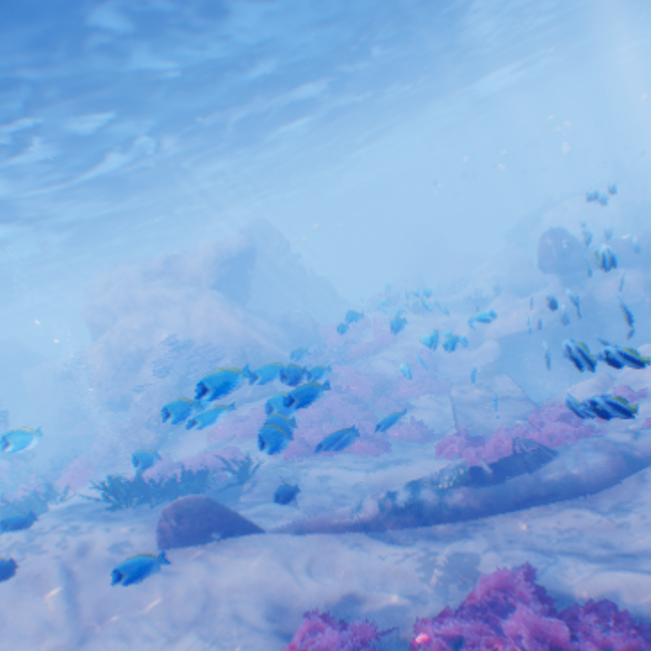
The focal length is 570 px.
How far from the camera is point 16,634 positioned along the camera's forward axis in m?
8.93

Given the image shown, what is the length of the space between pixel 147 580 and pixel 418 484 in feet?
16.8

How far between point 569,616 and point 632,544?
2132mm

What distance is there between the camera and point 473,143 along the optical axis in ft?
262

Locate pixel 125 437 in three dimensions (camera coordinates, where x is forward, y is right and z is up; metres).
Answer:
(21.17, -7.28, -4.30)

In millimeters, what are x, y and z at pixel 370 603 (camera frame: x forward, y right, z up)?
(8090, 684, -4252)

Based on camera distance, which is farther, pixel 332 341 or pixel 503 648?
pixel 332 341

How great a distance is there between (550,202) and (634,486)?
3679 centimetres

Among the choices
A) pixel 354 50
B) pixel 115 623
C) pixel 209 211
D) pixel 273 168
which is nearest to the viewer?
pixel 115 623

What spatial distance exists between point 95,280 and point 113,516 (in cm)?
2423

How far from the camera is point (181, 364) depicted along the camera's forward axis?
24785mm

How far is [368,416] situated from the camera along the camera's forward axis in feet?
59.8

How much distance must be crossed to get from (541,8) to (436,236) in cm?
2571

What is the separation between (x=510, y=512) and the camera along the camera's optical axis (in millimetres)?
9934

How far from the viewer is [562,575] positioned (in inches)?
309

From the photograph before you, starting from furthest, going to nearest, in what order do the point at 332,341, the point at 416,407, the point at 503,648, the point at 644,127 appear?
the point at 644,127
the point at 332,341
the point at 416,407
the point at 503,648

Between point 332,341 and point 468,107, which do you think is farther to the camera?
point 468,107

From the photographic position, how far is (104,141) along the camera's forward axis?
2305 centimetres

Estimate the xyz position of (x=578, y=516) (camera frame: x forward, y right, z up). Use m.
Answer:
(9.29, 4.44, -3.36)

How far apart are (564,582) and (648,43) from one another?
206 feet

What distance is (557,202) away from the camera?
4257 cm

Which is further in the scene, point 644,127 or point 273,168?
point 644,127

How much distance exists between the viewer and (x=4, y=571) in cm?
888
